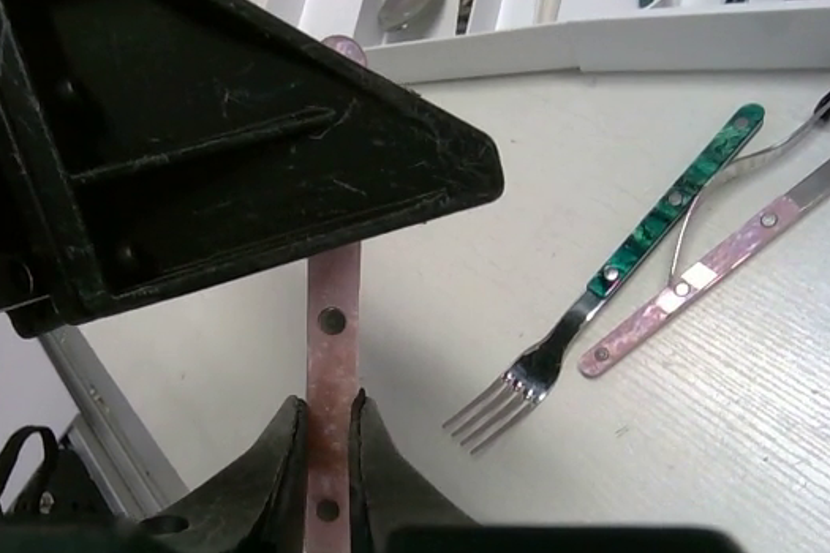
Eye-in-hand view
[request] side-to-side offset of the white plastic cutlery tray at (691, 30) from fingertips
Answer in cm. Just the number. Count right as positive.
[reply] 16.1
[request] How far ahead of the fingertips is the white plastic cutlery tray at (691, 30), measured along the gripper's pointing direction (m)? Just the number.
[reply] 0.215
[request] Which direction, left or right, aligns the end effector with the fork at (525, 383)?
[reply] right
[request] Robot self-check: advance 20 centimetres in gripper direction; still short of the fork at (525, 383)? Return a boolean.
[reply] false
